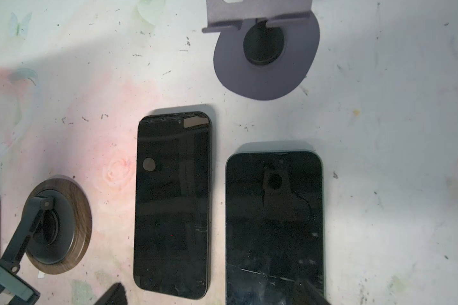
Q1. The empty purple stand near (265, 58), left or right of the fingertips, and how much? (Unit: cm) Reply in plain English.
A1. The side offset from the fingertips to the empty purple stand near (265, 58) works out to 5.0 cm to the right.

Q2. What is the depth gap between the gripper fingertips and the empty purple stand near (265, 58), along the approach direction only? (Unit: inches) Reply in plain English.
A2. Along the gripper's pointing direction, the empty purple stand near (265, 58) lies ahead of the fingertips by 5.4 in.

